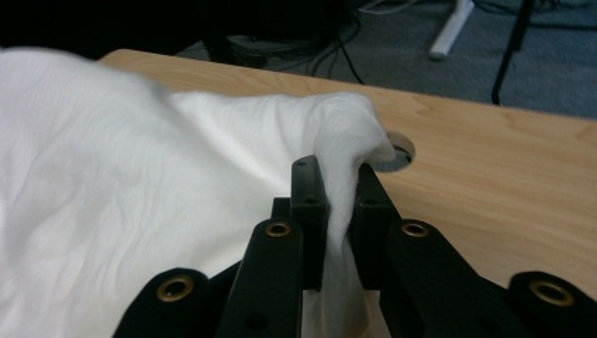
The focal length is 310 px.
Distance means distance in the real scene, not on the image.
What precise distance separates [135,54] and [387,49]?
4.114ft

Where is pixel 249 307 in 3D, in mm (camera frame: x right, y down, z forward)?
(-8, 23, 50)

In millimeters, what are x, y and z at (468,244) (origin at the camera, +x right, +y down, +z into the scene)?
(115, 51, 205)

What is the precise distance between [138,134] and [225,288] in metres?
0.165

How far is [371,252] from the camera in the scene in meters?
0.078

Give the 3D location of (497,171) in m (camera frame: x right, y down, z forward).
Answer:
(0.155, 0.002, 0.237)

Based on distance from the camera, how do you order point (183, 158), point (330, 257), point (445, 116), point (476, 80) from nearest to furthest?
1. point (330, 257)
2. point (183, 158)
3. point (445, 116)
4. point (476, 80)

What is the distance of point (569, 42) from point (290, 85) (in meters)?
1.454

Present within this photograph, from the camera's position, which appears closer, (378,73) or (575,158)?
(575,158)

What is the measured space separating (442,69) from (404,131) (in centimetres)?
119.6

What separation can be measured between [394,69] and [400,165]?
123.6cm

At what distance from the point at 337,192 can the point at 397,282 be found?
0.031 metres

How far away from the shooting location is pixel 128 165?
0.190m

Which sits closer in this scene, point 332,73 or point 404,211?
point 404,211

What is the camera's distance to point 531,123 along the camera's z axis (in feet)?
0.851

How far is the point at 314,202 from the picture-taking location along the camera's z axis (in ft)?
0.261

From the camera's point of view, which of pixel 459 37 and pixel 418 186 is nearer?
pixel 418 186

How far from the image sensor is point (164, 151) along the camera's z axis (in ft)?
0.616

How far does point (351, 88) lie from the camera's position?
1.125 feet

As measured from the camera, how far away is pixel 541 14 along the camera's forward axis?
1.395m

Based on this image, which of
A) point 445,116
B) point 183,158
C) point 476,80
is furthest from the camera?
point 476,80

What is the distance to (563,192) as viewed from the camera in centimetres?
21.5

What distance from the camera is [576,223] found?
7.86 inches
